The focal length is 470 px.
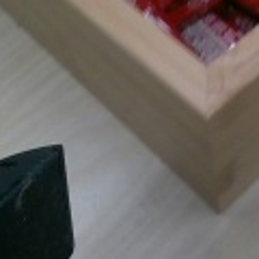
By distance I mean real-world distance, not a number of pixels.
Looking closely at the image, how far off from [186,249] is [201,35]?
0.082 metres

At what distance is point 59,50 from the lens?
0.734ft

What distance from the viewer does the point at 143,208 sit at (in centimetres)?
19.5

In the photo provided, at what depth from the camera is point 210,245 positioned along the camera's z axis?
0.181m

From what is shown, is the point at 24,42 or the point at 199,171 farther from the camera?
the point at 24,42

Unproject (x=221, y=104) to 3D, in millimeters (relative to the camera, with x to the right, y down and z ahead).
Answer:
(25, -7, 126)

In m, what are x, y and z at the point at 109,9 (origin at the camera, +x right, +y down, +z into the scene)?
(-0.005, -0.037, 0.150)

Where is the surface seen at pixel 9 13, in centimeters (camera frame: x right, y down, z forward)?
(-5.8, -5.9, 26.3)

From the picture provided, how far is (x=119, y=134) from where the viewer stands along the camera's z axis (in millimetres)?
215

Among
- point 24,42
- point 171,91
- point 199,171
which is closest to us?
point 171,91

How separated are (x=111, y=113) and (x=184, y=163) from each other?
0.189 ft

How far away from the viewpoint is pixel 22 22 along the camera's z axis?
0.249 meters

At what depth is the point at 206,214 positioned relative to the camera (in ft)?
0.615

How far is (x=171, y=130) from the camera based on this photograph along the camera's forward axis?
0.524 ft

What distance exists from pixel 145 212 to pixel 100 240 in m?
0.020

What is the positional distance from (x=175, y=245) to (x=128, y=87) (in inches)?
2.53

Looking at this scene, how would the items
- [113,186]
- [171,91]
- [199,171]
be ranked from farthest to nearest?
[113,186] > [199,171] > [171,91]

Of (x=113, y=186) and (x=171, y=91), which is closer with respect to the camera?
(x=171, y=91)

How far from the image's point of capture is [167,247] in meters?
0.185

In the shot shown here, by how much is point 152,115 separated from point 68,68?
0.079 meters

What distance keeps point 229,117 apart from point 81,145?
0.097 metres

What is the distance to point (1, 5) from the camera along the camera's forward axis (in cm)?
26.6

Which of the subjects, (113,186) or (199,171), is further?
(113,186)
